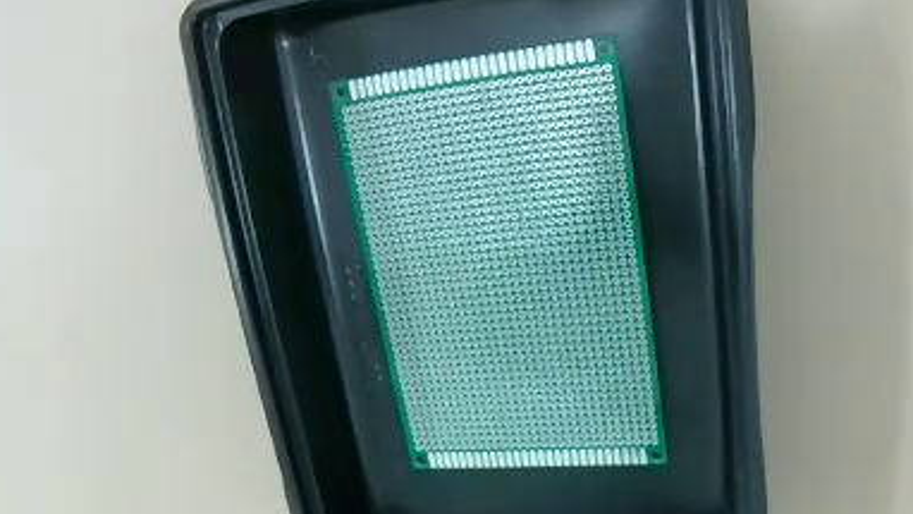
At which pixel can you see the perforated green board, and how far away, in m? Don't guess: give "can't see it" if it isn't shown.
(x=505, y=254), 0.23 m
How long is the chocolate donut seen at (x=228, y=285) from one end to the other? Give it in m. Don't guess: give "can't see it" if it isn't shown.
can't see it
